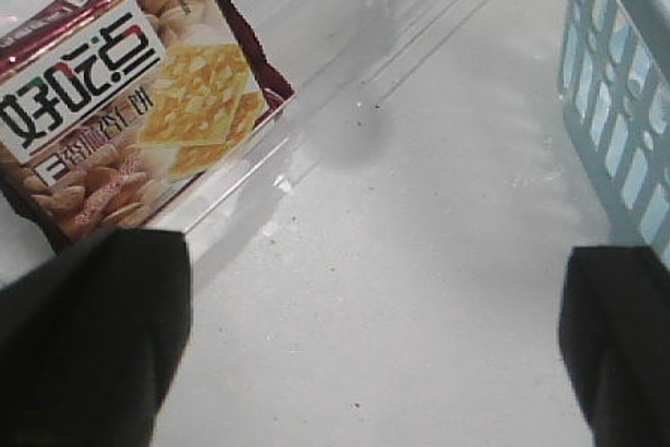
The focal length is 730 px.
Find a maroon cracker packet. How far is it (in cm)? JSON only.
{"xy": [96, 110], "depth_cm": 32.9}
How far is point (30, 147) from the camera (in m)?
0.314
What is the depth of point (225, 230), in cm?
39.7
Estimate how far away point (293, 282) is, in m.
0.380
